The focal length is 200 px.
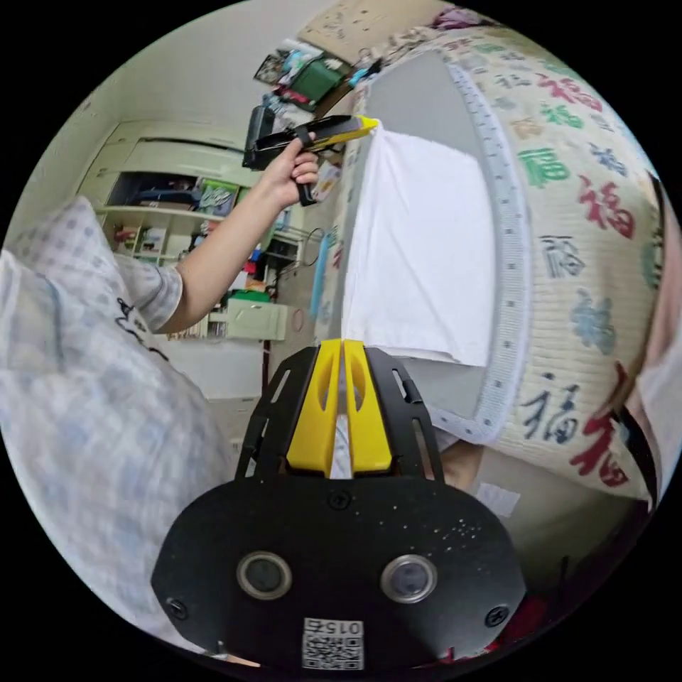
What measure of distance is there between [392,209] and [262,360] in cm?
351.0

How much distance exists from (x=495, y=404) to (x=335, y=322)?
611 millimetres

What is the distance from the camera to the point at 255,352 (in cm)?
347.8

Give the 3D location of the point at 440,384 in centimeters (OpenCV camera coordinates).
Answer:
(23.3, 8.6, 44.3)

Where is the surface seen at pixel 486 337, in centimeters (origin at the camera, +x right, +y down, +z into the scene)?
(30.5, -2.5, 36.4)

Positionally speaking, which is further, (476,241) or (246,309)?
(246,309)

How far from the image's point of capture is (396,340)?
1.790ft

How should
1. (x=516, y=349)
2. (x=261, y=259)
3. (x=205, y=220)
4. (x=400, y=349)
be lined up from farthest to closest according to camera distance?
(x=261, y=259) > (x=205, y=220) > (x=400, y=349) > (x=516, y=349)

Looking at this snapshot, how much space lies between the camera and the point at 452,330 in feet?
1.388

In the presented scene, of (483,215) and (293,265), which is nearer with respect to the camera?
(483,215)

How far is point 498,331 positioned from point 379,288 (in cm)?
36.9

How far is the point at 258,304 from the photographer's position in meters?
2.644

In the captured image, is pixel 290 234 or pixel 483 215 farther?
pixel 290 234

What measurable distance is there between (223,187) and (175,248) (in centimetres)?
125.2

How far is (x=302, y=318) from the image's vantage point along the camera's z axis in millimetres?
2510

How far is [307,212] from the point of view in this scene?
257.0 centimetres

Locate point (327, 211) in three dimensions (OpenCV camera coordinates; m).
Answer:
(-0.199, -1.698, 2.153)

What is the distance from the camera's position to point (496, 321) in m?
0.346

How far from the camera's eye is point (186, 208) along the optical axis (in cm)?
179.9

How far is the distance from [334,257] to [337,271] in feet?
0.327

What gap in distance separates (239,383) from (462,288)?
380.9cm

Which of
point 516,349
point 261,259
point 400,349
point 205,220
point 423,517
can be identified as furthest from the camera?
point 261,259

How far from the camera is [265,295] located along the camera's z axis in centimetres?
293.7
